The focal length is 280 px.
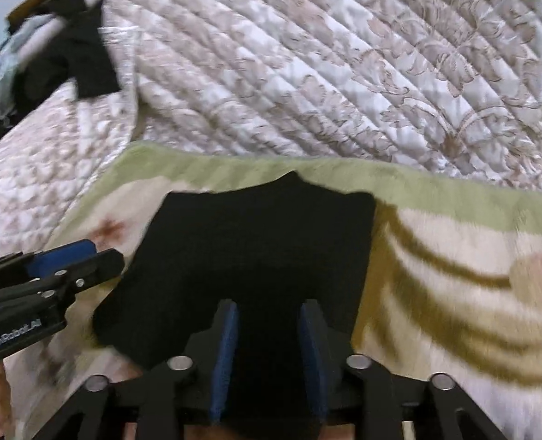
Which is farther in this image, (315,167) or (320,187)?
(315,167)

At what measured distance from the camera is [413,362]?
0.153 meters

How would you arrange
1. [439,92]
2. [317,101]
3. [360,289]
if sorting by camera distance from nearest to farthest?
[360,289] → [439,92] → [317,101]

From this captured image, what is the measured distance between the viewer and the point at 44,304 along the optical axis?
0.103 meters

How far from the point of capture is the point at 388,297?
19.2 centimetres

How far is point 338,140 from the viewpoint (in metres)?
0.330

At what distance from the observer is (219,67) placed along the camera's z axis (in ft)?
1.113

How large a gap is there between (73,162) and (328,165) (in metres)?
0.373

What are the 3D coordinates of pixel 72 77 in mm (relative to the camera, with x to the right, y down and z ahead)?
(-336, -251, 350)

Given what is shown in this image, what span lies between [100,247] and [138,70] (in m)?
0.283

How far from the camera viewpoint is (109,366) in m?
0.200

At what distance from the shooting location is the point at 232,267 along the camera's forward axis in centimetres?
20.6

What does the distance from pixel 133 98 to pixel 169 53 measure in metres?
0.102

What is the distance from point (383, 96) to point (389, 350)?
26.1 centimetres

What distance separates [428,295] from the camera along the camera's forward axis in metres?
0.184

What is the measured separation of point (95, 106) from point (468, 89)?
0.538 m

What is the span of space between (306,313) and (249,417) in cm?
8.9

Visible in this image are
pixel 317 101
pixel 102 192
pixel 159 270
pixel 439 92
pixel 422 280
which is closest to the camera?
pixel 422 280

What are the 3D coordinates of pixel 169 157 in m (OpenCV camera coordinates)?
(-0.154, -0.097, 0.408)

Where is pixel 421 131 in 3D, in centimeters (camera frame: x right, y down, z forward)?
(17.1, -10.3, 28.0)

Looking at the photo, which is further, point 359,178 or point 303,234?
point 359,178

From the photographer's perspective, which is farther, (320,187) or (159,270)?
(320,187)

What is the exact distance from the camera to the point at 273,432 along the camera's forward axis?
13.1cm
